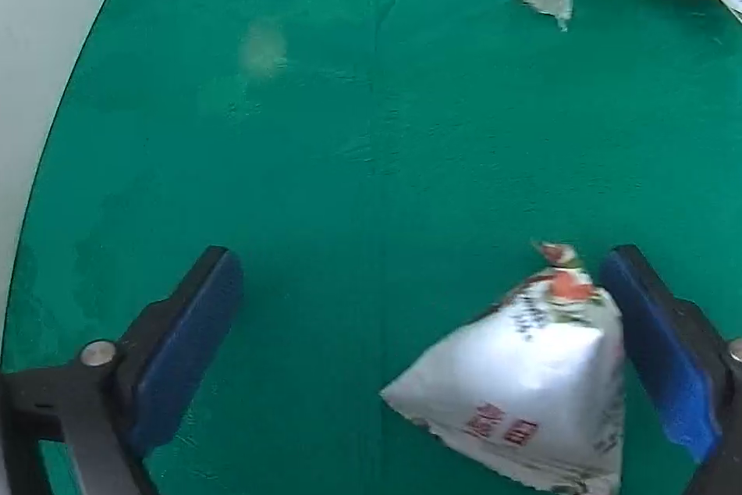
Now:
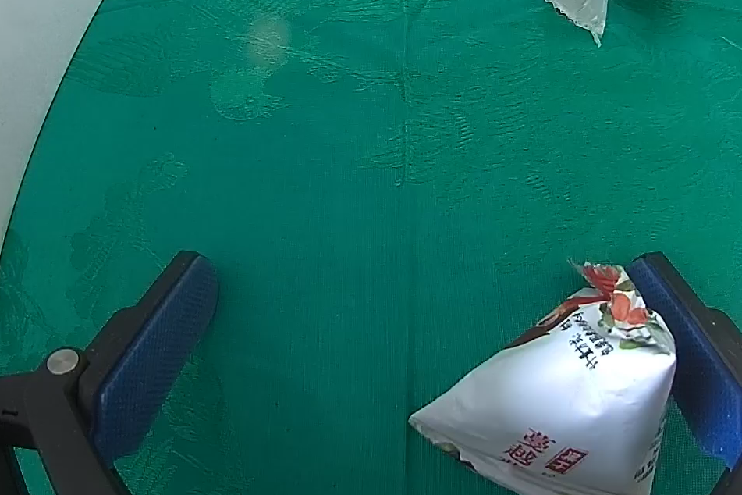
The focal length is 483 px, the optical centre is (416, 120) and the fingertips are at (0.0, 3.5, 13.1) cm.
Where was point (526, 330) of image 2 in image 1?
[486, 309]
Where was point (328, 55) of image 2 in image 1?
[302, 59]
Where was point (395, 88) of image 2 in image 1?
[364, 86]
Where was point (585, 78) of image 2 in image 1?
[549, 64]
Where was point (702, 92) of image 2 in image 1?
[669, 69]
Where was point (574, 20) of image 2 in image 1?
[538, 8]
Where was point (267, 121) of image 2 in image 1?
[248, 125]
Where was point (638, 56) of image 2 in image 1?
[604, 38]
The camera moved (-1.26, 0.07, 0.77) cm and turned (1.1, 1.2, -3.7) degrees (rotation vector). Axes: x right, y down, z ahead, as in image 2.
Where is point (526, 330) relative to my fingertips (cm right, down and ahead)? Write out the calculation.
Same point in image 1: (486, 309)
Lens distortion: too large to triangulate
Estimated depth ≈ 10.4 cm
Right of the camera ≈ 2.6 cm
Down from the camera ≈ 4.9 cm
Offset = (right, down, depth) - fingertips = (2.6, 4.9, 10.4) - (0.0, 3.5, 13.1) = (2.6, 1.4, -2.7) cm
Between the fingers? maybe
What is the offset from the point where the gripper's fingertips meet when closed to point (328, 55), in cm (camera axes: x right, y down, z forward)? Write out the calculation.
Same point in image 1: (302, 59)
Lens distortion: small
With the camera's turn undone = (302, 59) rotated by (-1.1, -1.2, 3.7) degrees = (295, 61)
Parallax in x = 295 - 328 = -33 px
Pixels from centre = 295 - 416 = -121 px
Depth = (focal length · move right - pixels from centre · move ahead) / parallax = (483 · (-1.26) - (-121) · 0.77) / (-33) = (-608.58 - (-93.17)) / (-33) = -515.41 / (-33) = 15.6 cm
Right of the camera = (x - centre x) · depth / focal length = (328 - 416) · 15.6 / 483 = -2.8 cm
Down from the camera = (y - centre y) · depth / focal length = (55 - 120) · 15.6 / 483 = -2.1 cm
Offset = (right, down, depth) - fingertips = (-2.8, -2.1, 15.6) - (0.0, 3.5, 13.1) = (-2.8, -5.6, 2.5) cm
Between the fingers? no
